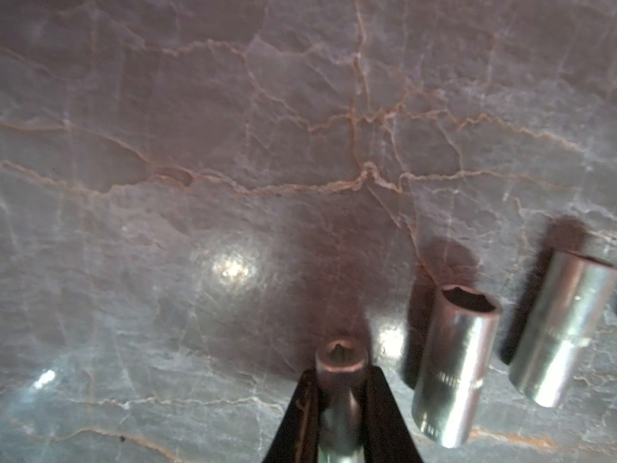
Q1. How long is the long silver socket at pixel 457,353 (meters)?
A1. approx. 0.049m

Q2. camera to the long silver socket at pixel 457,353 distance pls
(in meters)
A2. approx. 0.079m

